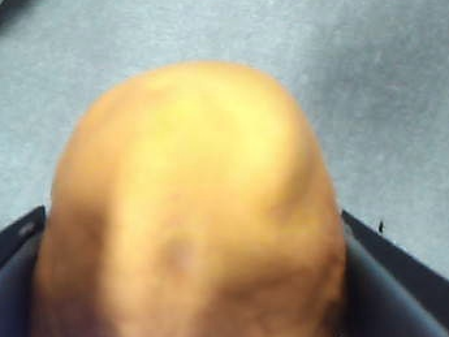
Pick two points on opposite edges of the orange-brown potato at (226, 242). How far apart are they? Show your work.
True size ≈ 5.6 cm
Opposite edges: (40, 242), (345, 242)
Size in the image = 345 - 40 = 305 px
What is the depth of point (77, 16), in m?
0.32
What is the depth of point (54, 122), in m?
0.31
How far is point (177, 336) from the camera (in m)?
0.08
